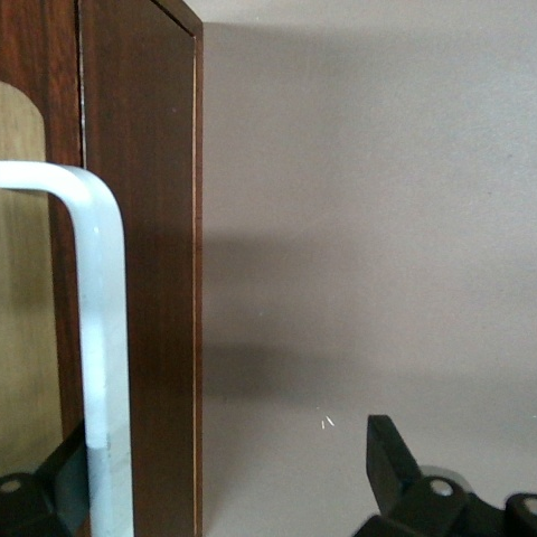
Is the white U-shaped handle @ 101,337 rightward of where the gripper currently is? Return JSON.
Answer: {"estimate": false}
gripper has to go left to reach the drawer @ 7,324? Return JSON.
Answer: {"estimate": true}
